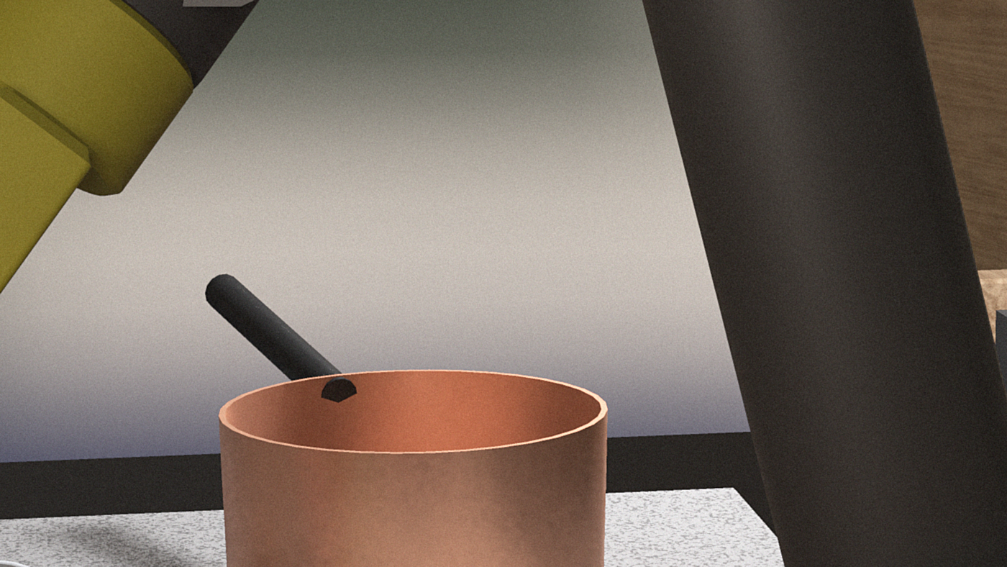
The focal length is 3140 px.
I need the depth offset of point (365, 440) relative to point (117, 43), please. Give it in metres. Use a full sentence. The depth gap between point (117, 43) and the farther point (365, 440) is 0.77 meters.
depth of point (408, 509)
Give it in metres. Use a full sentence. The distance from the camera to point (408, 509) is 1.52 meters.
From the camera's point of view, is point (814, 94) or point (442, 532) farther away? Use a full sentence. Out of point (442, 532) and point (814, 94), the one further from the camera is point (442, 532).
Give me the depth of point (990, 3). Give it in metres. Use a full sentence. The camera depth at point (990, 3) is 5.66 meters.
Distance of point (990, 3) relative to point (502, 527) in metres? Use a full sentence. Going straight from point (502, 527) to point (990, 3) covers 4.26 meters.
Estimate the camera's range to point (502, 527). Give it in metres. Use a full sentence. Along the camera's viewing axis, point (502, 527) is 1.54 meters out.
